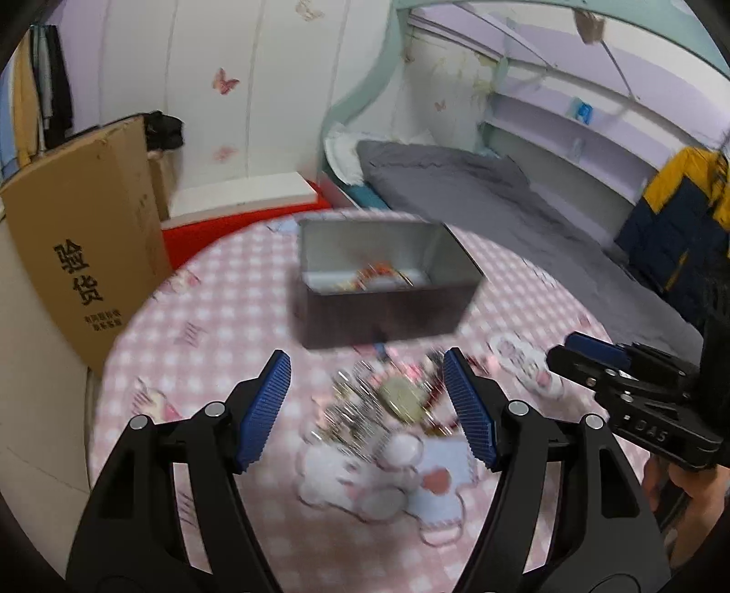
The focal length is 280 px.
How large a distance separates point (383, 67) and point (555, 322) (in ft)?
4.614

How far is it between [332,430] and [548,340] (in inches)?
9.51

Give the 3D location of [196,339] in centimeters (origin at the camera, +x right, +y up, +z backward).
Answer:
(-13.8, -3.7, -20.1)

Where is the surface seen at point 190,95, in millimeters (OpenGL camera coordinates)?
(-748, 839, -792)

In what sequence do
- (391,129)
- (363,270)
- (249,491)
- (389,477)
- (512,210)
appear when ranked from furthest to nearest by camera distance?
(391,129)
(512,210)
(363,270)
(389,477)
(249,491)

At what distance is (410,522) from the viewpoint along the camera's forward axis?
0.131m

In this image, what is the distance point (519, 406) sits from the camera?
0.230ft

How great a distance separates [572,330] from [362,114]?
54.70 inches

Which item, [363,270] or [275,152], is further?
[275,152]

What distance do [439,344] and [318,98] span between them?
4.331 ft

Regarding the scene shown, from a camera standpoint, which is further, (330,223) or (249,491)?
(330,223)

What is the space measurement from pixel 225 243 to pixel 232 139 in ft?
3.550

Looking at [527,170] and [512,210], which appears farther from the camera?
[527,170]

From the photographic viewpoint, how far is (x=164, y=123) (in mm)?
664

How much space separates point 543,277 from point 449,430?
292 millimetres

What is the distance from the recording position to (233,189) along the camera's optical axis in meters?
1.087

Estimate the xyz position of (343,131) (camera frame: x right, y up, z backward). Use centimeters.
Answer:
(-11.0, 81.3, -122.6)

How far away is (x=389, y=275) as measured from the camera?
0.285 m

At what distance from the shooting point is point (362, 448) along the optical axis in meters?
0.166

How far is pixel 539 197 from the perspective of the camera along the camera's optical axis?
1.295 m

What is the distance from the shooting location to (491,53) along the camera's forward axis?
1.154 meters

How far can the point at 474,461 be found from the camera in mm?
164

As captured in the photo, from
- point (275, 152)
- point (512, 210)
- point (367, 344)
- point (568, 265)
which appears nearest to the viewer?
point (367, 344)
